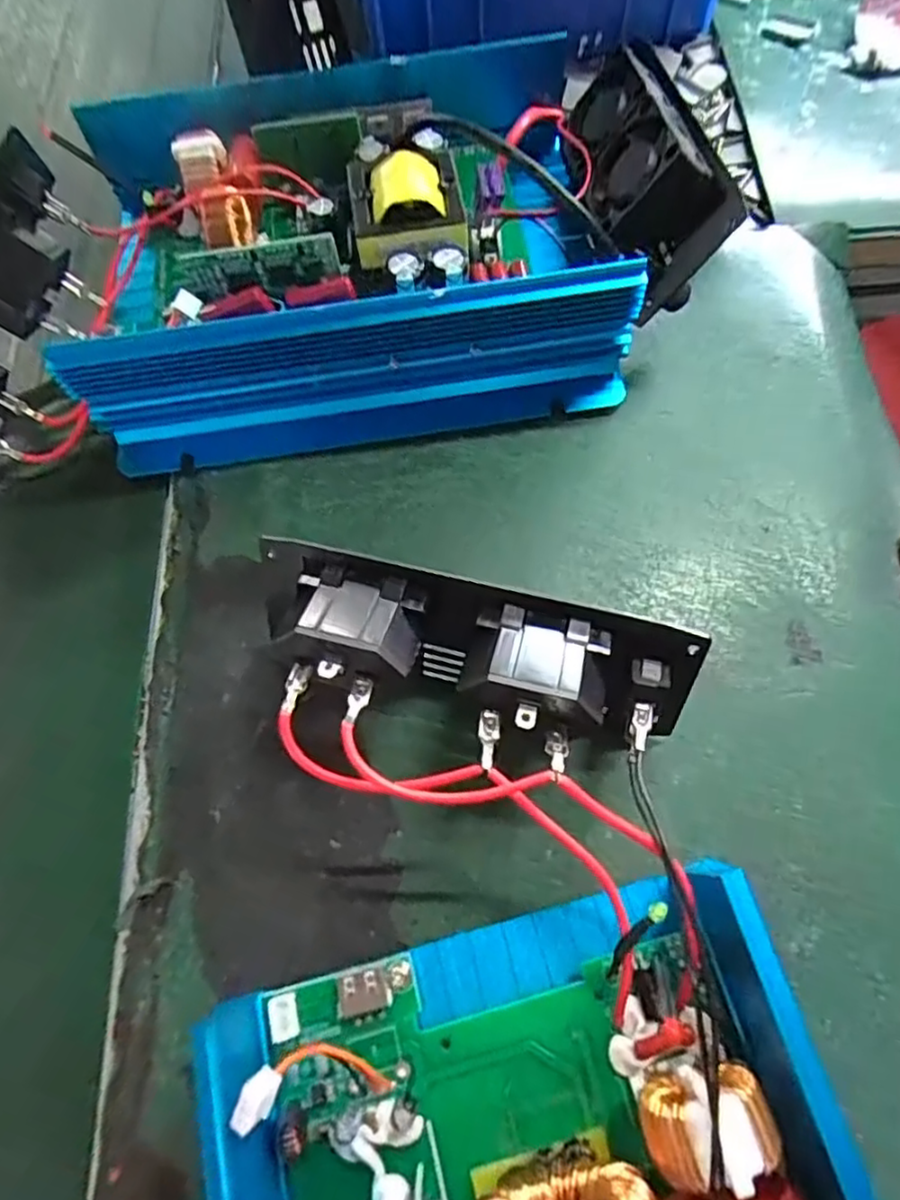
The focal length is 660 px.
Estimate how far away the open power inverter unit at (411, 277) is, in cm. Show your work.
Edge pixels: (44, 351), (649, 261)
Actual size ≈ 25.7 cm
Apparent size = √((649 - 44)² + (351 - 261)²) = 612 px
Depth = focal length · actual size / apparent size = 660 · 25.7 / 612 = 27.7 cm
